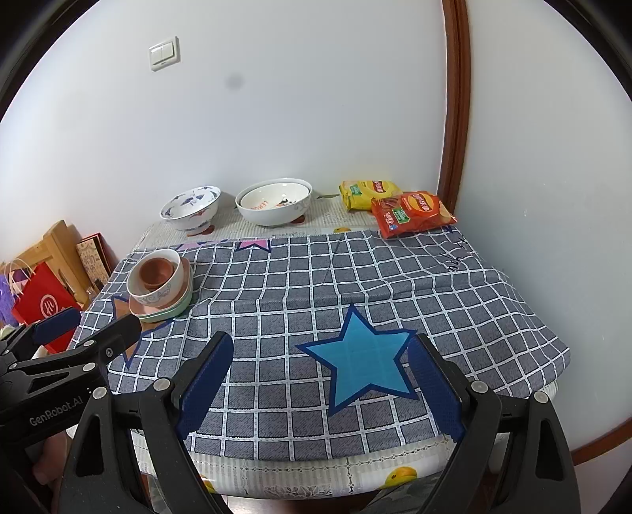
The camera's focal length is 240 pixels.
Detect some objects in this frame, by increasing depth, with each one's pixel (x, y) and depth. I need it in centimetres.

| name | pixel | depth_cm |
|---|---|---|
| checkered tablecloth | [271, 405] | 26.7 |
| white bowl | [161, 296] | 34.8 |
| brown bowl | [155, 273] | 39.4 |
| red chip bag | [415, 211] | 50.7 |
| yellow chip bag | [357, 195] | 58.6 |
| white bowl | [191, 212] | 63.2 |
| white bowl | [274, 202] | 64.9 |

